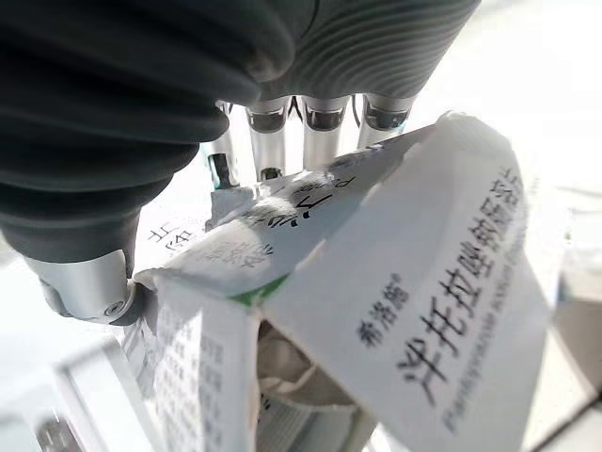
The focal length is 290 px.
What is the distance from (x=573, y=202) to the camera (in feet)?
2.071

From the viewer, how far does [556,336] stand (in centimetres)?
69.6

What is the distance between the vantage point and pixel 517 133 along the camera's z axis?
726 millimetres

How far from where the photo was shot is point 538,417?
67.8cm

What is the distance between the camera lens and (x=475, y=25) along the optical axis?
731 mm

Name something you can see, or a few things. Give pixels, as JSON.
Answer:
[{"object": "white medicine box", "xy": [395, 282]}]
